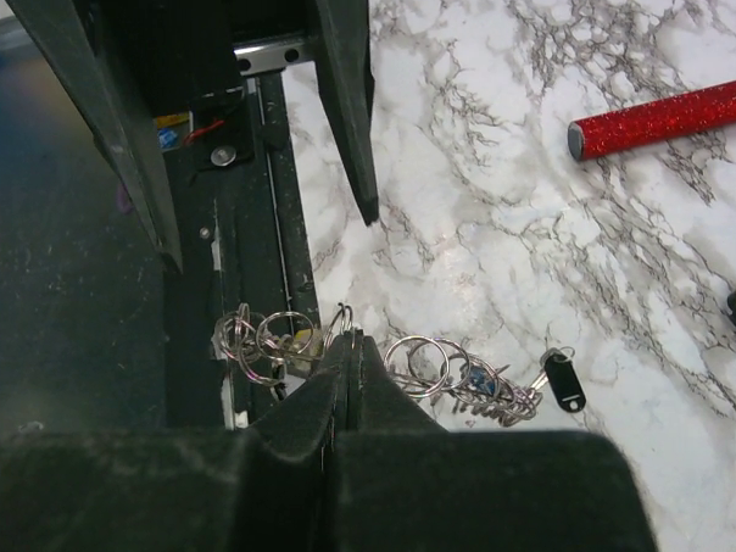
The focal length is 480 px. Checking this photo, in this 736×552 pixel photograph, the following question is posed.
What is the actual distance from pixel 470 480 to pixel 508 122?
0.536 metres

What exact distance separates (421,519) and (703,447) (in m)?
0.421

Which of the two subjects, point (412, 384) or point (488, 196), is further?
point (488, 196)

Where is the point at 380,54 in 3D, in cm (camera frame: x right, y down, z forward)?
(1.6, -27.5, 59.5)

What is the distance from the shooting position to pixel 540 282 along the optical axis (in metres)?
0.429

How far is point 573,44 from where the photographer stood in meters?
0.550

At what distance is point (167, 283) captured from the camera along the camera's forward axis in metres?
0.493

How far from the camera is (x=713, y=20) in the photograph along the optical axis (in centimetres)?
53.2

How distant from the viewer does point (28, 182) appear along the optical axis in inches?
23.38

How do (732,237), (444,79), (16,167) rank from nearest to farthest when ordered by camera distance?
(732,237) → (444,79) → (16,167)

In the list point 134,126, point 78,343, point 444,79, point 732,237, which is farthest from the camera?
point 444,79

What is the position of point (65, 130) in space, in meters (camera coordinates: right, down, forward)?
(-0.394, -0.189, 0.626)

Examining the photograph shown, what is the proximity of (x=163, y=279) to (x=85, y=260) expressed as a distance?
10.5 cm

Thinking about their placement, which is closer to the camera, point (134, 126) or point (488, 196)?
point (134, 126)

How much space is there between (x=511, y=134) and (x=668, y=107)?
14.6cm

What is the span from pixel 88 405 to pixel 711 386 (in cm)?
54.0

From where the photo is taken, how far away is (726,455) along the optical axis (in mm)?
345

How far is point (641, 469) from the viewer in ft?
1.148

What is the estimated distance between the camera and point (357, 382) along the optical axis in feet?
0.347

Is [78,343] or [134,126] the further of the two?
[78,343]

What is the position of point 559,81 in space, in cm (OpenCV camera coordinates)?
(21.4, -21.7, 53.0)

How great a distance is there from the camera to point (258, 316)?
1.508 feet

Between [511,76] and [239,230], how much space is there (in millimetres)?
351
